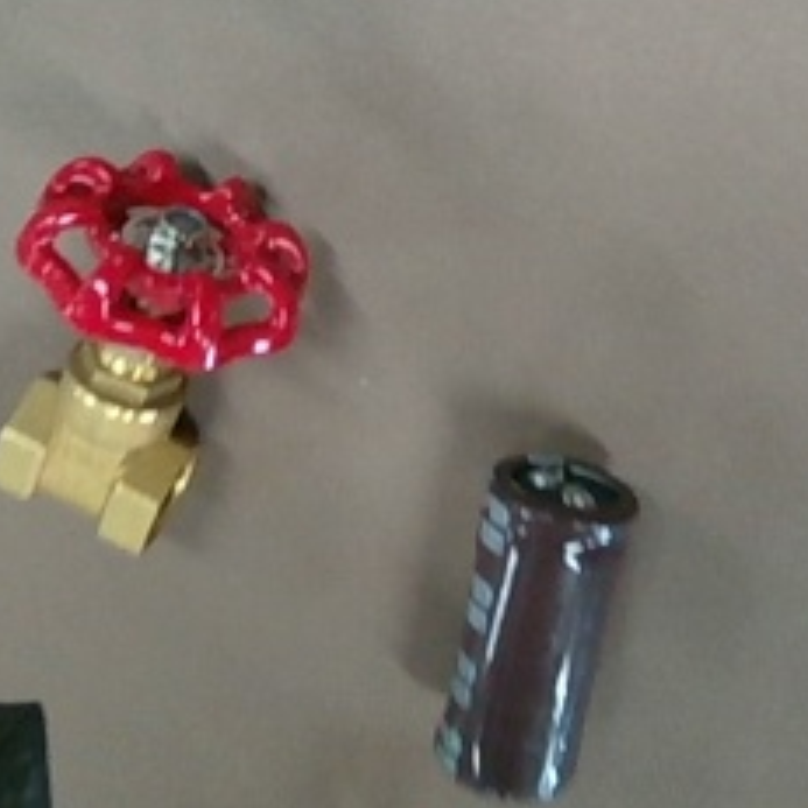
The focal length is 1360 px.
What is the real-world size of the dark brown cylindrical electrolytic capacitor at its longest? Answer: 6.7 centimetres
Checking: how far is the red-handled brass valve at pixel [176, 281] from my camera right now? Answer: 23.1 centimetres
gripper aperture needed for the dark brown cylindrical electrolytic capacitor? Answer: 2.6 centimetres
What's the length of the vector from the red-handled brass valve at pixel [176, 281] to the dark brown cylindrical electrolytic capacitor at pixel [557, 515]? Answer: 8.2 centimetres
